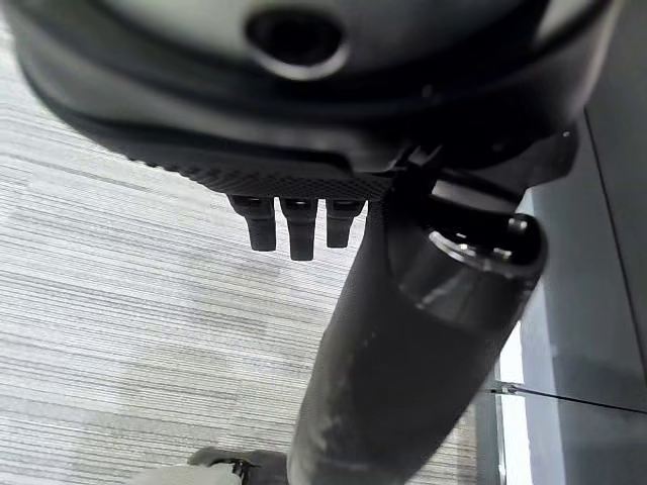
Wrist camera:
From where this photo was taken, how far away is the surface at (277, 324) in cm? 54.1cm from the camera.
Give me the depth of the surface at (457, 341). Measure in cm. 6.7cm.
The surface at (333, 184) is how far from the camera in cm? Its depth is about 7.8cm.
